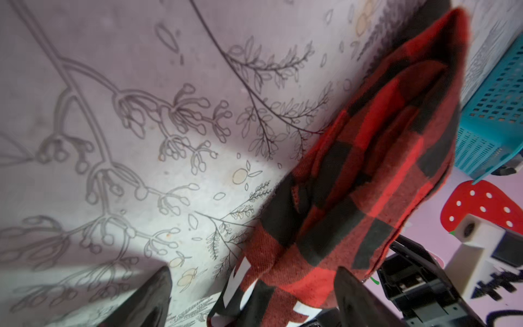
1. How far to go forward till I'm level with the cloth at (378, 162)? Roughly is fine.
2 centimetres
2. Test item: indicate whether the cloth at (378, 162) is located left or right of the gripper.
right
